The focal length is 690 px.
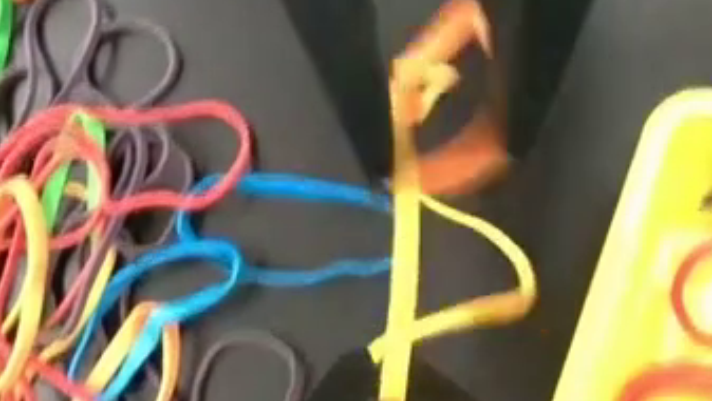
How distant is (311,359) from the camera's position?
0.207 metres

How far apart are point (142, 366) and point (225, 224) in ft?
0.180

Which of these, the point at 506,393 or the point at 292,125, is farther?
the point at 292,125

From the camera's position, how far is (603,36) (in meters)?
0.199

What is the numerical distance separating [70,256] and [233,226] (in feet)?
0.201

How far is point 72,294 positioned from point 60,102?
69 mm

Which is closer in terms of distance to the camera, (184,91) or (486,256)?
(486,256)

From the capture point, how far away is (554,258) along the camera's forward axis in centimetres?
19.4

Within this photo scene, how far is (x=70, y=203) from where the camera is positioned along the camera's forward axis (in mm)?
231

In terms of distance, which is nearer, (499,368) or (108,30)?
(499,368)

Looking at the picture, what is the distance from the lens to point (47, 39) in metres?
0.250

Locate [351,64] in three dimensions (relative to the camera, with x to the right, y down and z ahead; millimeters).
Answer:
(-1, -17, 90)

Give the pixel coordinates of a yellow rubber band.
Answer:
[442,292]

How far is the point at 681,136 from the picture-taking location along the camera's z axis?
0.138m

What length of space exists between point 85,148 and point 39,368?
0.247 ft

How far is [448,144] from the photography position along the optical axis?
20.5 centimetres

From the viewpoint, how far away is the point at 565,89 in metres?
0.200

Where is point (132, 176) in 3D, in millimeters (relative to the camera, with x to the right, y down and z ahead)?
(-74, -8, 222)
